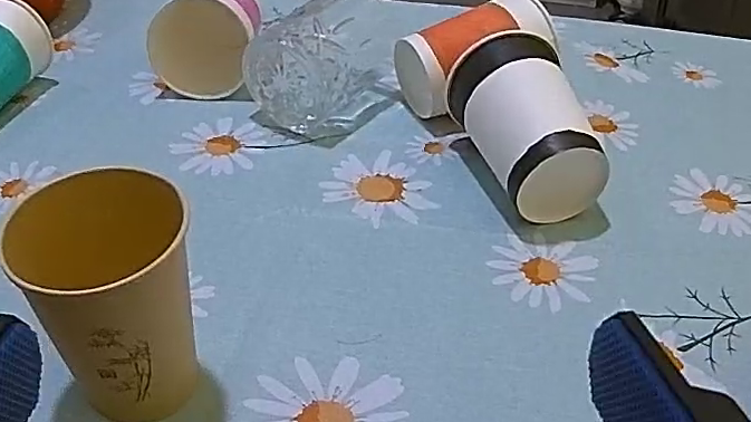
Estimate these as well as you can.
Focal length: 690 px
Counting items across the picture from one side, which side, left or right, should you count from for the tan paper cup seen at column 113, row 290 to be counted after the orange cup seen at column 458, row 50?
Right
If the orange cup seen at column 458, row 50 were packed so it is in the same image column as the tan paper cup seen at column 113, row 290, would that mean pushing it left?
Yes
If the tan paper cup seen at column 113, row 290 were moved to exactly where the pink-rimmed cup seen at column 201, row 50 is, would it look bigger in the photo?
No
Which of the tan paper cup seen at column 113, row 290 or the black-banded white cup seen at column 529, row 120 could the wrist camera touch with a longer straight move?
The black-banded white cup
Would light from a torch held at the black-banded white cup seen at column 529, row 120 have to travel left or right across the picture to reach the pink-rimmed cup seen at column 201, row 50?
Left
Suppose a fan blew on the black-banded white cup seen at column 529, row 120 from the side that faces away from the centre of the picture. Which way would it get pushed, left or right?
Left
